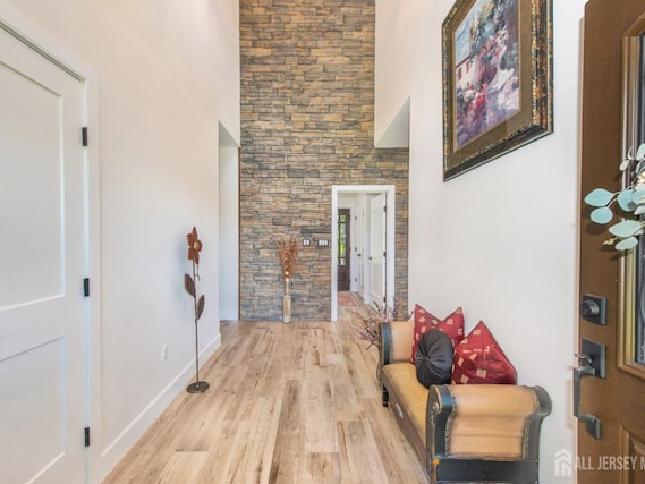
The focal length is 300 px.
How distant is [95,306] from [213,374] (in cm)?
160

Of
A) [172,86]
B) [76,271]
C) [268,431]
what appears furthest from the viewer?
[172,86]

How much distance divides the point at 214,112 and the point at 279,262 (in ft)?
7.46

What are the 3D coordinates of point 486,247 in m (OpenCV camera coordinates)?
(0.92, 0.03, 1.70)

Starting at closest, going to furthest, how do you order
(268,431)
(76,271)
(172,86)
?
(76,271)
(268,431)
(172,86)

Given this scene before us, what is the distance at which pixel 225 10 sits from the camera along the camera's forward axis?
3754 millimetres

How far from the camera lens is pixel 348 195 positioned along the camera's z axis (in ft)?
22.7

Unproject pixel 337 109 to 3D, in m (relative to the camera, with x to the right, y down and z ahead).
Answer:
(0.21, -2.05, 4.58)

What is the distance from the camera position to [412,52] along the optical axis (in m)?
2.82

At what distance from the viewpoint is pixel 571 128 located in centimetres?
116

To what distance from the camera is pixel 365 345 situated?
3.72 m

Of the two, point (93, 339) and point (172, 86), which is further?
point (172, 86)

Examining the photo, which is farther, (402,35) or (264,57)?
(264,57)

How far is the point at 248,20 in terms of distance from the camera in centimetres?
448

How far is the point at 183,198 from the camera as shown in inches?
103

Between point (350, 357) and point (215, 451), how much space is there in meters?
1.80

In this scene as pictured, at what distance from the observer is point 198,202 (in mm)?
2955

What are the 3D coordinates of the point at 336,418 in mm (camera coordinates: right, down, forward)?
(94, 1307, 2186)

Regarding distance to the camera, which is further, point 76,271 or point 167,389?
point 167,389

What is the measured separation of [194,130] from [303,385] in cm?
261

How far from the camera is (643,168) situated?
29.0 inches

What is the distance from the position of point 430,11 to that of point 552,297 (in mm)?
2358

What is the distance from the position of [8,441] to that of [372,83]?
201 inches
